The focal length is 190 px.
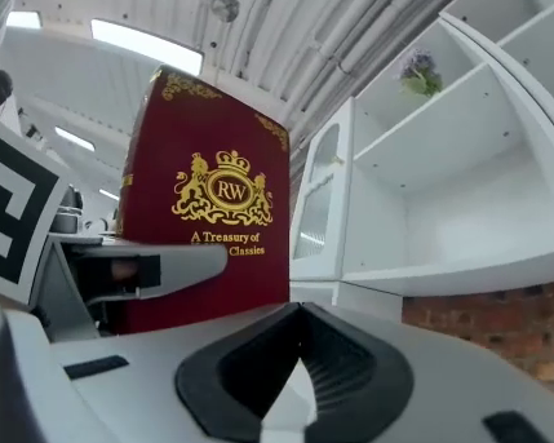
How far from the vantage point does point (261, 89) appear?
168.2 cm

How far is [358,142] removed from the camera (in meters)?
0.532

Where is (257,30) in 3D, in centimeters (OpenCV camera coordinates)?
(-19.3, -151.3, 115.8)

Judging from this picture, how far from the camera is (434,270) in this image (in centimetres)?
21.7

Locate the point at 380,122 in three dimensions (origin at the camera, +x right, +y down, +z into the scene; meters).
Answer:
(0.388, -0.378, 0.624)

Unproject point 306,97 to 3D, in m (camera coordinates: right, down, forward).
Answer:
(0.220, -0.981, 1.359)

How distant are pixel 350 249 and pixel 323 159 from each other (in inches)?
15.68

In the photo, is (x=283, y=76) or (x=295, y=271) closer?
(x=295, y=271)

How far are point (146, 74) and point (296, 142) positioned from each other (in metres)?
1.911

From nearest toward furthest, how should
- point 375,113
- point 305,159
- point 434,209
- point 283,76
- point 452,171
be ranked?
1. point 452,171
2. point 434,209
3. point 375,113
4. point 283,76
5. point 305,159

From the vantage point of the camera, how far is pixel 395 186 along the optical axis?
523 millimetres

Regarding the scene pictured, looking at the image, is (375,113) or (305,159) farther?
(305,159)

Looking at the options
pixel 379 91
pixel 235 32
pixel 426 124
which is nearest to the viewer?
pixel 426 124

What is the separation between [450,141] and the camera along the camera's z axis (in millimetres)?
323

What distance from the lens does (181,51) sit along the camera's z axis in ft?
3.556

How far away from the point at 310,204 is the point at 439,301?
48.1 cm

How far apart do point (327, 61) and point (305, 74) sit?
173 millimetres

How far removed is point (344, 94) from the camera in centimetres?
116.7

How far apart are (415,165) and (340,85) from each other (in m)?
1.046

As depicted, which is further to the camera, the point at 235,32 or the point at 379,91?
the point at 235,32

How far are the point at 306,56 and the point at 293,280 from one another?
65.86 inches

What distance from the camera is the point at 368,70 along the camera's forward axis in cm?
93.7

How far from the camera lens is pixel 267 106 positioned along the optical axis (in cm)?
166.7
